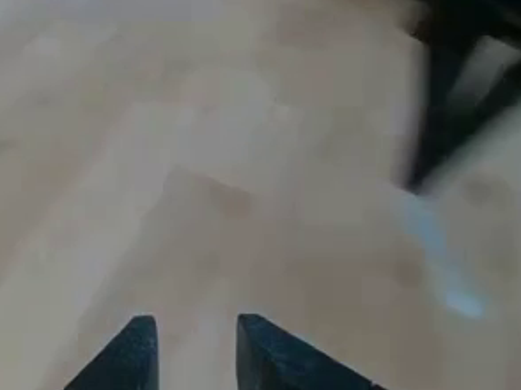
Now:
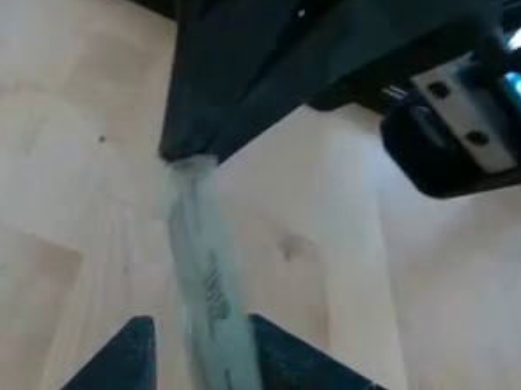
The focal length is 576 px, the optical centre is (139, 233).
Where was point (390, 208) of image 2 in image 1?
out of view
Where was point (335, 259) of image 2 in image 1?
out of view
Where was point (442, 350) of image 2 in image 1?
out of view
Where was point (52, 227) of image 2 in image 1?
[228, 173]
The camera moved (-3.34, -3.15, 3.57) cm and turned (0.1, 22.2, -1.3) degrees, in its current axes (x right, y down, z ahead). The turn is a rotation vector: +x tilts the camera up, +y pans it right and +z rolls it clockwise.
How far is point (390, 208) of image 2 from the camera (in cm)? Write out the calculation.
In image 1: out of view, so can't triangulate
Depth ~ 41.7 cm
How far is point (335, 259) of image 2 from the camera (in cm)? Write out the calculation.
In image 1: out of view, so can't triangulate
Depth ~ 35.5 cm
